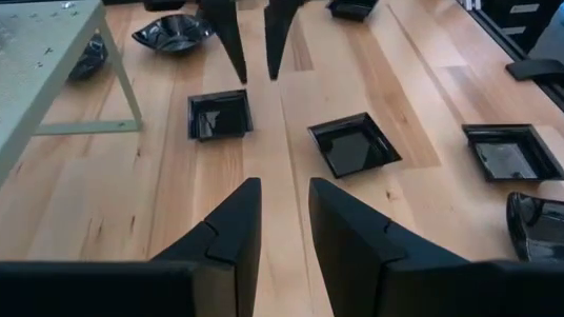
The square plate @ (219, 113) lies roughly 25.0cm from the fingertips.
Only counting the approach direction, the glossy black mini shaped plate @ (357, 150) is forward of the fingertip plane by 19.0cm.
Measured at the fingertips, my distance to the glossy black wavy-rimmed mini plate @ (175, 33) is 38.7cm.
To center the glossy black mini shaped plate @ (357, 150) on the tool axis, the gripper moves 8.1cm to the right and 6.2cm down.
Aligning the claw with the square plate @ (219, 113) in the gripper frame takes 4.9cm to the left and 4.2cm down.
